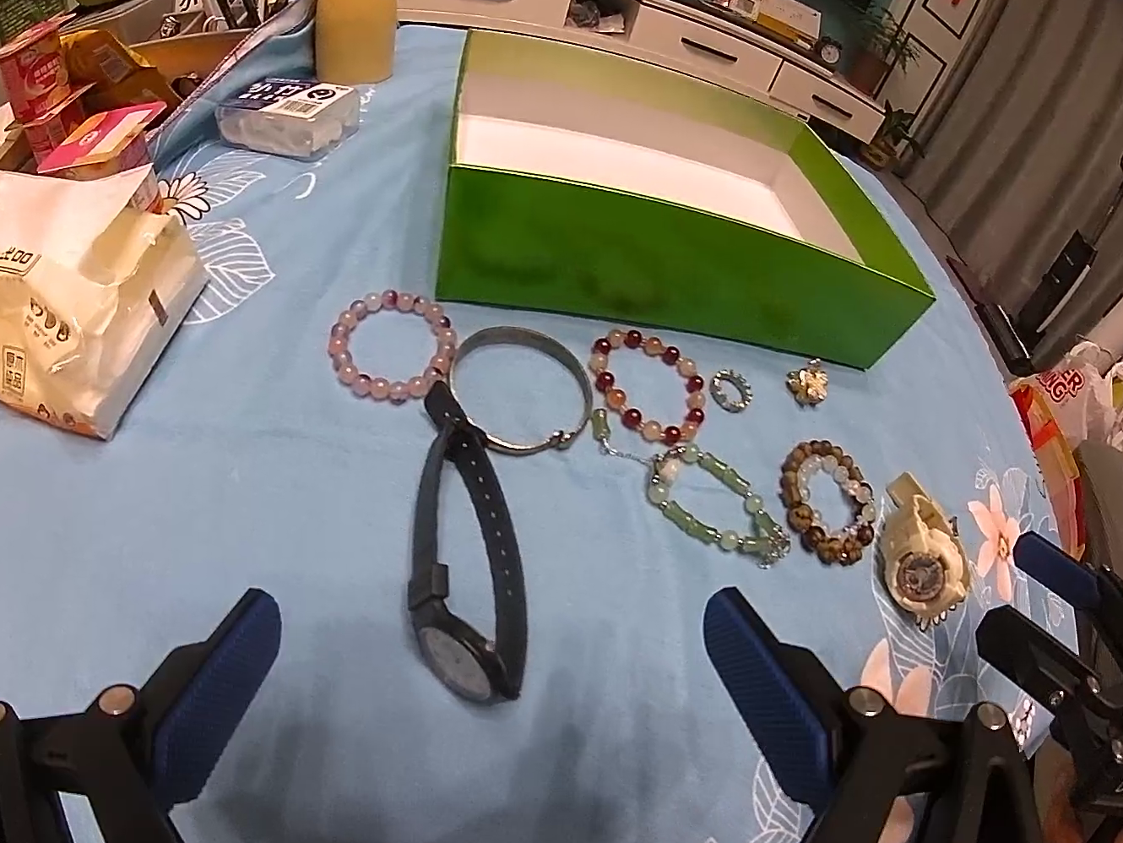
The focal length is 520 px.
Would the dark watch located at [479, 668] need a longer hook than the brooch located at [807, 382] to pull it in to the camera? no
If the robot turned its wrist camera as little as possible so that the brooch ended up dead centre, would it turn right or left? right
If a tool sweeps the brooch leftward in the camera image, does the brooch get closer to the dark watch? yes
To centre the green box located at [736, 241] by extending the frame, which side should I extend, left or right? right
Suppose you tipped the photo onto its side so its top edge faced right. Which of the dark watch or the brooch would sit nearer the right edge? the brooch
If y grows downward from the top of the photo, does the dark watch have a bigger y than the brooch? yes
